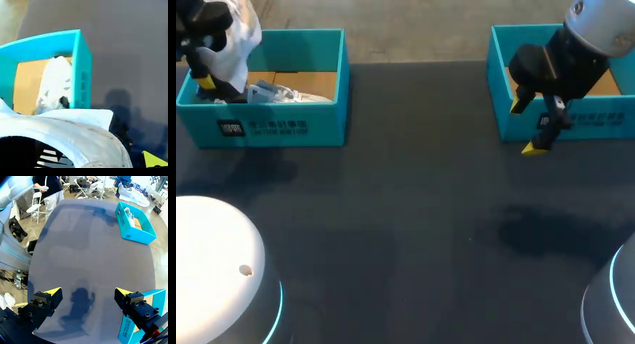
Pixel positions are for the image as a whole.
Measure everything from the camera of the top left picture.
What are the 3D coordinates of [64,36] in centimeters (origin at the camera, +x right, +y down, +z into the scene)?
(-5.1, -10.6, 30.4)

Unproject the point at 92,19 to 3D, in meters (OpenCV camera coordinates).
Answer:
(0.016, -0.223, 0.448)

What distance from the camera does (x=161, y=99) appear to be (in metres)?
0.343

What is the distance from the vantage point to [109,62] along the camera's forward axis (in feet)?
1.315

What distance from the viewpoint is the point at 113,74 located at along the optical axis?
1.282ft

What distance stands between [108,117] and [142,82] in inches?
11.36

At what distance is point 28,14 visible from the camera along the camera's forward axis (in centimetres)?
54.0

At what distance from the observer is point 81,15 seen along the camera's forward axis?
1.518ft

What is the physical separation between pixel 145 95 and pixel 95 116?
0.938ft

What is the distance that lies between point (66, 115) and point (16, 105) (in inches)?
15.78

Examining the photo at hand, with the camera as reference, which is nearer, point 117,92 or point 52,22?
point 117,92

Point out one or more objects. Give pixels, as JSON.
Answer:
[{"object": "shoe", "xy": [95, 155]}]

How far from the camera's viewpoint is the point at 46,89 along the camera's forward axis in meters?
0.332

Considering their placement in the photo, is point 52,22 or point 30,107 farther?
point 52,22

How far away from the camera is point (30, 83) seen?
449 mm

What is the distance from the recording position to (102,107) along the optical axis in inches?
15.00

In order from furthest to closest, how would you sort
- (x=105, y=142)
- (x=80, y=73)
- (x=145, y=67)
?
(x=145, y=67), (x=80, y=73), (x=105, y=142)

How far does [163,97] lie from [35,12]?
0.604 meters
